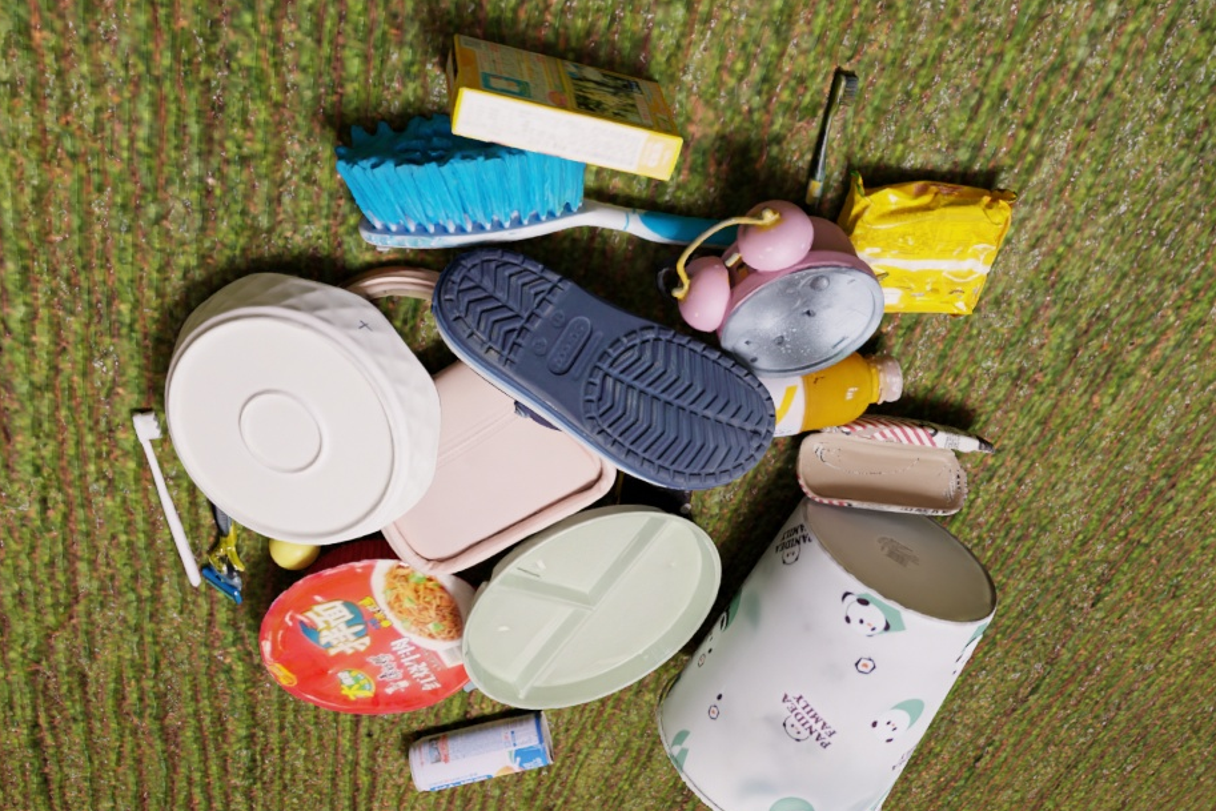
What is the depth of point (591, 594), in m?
1.004
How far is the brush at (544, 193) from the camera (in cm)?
82.7
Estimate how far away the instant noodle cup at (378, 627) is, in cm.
104.6
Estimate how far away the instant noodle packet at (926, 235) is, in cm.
90.1
